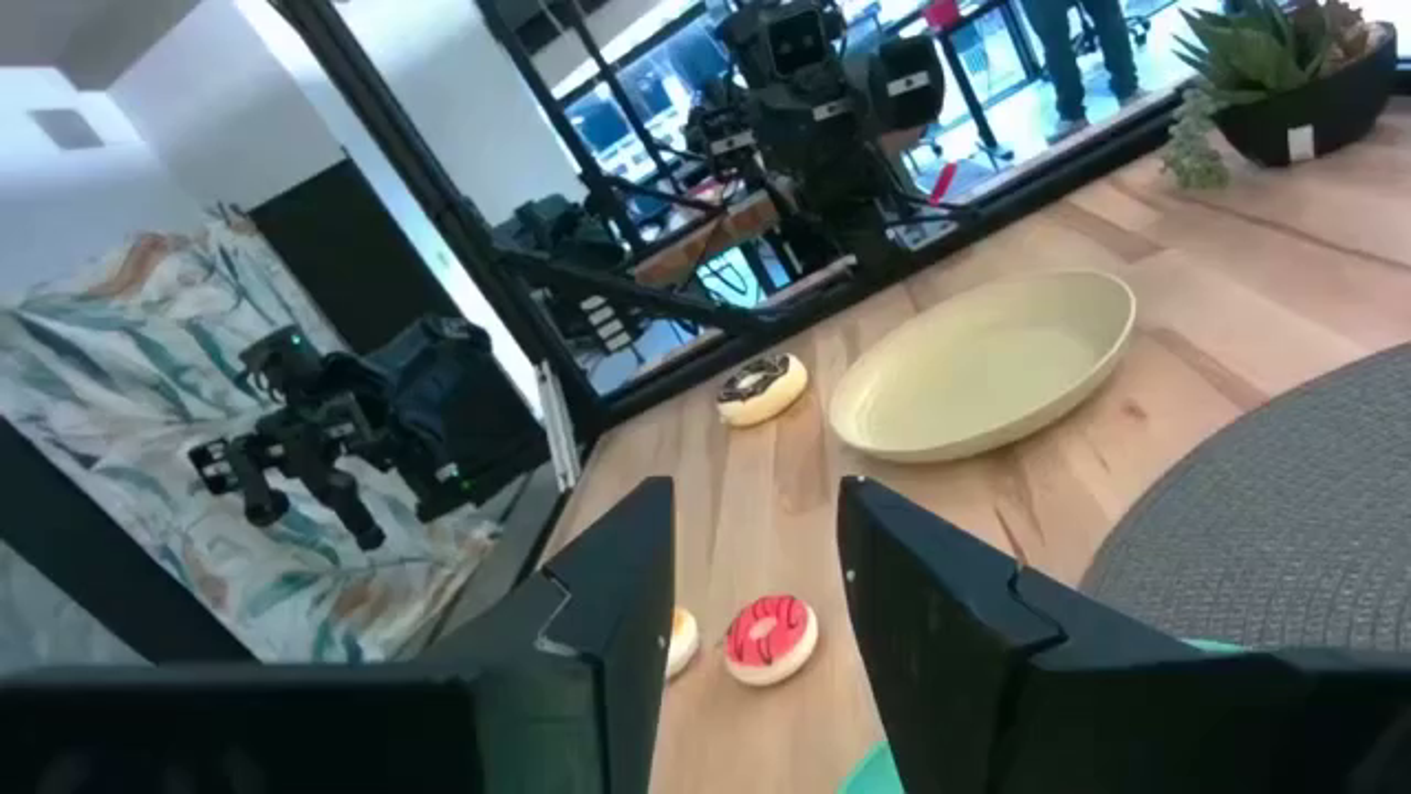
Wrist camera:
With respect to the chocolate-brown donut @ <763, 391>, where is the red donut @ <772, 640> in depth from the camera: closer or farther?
closer
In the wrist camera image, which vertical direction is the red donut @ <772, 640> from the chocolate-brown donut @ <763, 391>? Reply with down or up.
down
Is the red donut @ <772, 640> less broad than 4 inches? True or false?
true
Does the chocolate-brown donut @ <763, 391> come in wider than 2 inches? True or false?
true
